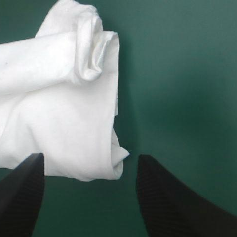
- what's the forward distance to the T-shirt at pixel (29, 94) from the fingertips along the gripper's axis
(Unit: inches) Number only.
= 4.9
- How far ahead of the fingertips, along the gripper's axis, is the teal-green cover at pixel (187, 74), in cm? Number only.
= 9.8
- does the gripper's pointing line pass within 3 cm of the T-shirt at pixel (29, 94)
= No.
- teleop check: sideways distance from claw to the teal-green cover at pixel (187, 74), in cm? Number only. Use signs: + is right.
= 8.2
